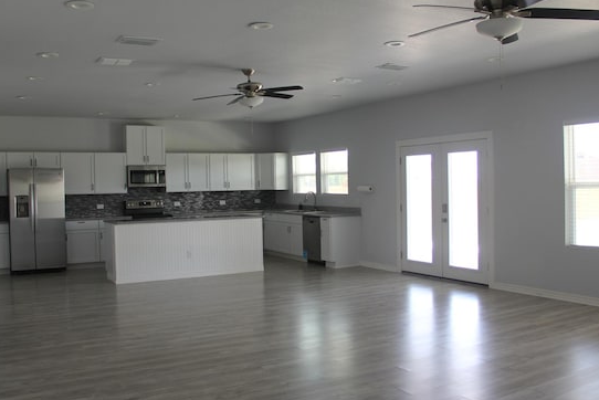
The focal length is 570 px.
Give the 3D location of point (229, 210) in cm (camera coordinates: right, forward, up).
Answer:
(-150, 1207, -22)

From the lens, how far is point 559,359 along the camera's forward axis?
4501 mm

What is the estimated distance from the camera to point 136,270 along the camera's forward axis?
332 inches

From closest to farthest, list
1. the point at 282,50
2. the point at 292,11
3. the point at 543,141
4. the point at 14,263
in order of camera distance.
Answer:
the point at 292,11 < the point at 282,50 < the point at 543,141 < the point at 14,263

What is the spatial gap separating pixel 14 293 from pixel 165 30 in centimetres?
489

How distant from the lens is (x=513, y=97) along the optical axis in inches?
284

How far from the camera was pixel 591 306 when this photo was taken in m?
6.34

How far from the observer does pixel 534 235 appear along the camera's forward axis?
7018 mm

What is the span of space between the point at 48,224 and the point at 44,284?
156cm

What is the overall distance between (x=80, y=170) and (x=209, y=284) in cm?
387

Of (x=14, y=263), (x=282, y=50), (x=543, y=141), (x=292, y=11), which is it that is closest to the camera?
(x=292, y=11)

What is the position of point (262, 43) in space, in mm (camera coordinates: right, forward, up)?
(-350, 5311, 1473)

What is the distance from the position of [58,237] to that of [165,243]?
7.73 ft

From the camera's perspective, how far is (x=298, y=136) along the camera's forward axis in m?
11.7

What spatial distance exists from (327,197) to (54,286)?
16.7ft

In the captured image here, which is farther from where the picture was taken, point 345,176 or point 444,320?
point 345,176

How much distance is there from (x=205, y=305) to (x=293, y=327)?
1.53m

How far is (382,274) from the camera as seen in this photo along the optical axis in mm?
8838

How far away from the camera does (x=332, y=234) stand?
31.3 ft

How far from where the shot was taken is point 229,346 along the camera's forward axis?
501cm

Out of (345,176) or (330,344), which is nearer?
(330,344)

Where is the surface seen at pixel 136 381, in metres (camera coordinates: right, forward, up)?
(-1.20, 4.13, -1.33)

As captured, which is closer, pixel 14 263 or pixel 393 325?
pixel 393 325
